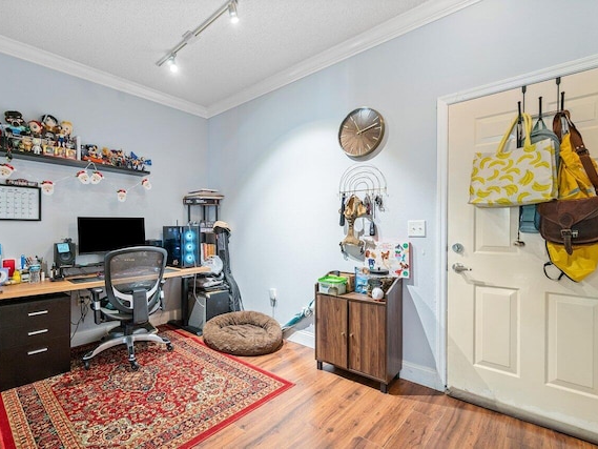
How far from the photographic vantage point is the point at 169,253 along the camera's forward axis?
133 inches

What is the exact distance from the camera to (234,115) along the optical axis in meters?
3.71

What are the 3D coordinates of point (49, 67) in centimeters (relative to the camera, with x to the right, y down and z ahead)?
(-231, -145, 272)

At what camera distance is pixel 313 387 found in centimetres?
220

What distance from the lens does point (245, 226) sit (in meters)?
3.59

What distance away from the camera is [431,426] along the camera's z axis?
1.80m

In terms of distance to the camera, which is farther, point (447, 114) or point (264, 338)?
point (264, 338)

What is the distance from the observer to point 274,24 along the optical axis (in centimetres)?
237

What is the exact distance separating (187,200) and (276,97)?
1.66 meters

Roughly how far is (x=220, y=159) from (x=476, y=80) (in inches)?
113

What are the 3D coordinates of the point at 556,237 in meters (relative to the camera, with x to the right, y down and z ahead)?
(1.42, 0.07, 1.73)

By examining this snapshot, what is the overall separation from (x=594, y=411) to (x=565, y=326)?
449 mm

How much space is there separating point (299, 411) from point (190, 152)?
321cm

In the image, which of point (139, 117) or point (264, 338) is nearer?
point (264, 338)

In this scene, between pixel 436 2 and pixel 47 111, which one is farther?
pixel 47 111

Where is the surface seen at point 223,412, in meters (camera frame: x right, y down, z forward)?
(-0.47, 1.17, 1.87)

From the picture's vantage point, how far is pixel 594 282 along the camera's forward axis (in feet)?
5.63

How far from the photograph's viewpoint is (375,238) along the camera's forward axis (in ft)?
8.27

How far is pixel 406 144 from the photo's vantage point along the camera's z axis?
2371 mm

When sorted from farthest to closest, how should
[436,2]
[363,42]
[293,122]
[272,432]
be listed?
[293,122] → [363,42] → [436,2] → [272,432]

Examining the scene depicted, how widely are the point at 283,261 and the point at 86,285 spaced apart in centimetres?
174

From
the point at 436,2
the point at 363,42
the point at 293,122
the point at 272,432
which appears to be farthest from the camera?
the point at 293,122

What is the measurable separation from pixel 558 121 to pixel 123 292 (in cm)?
325
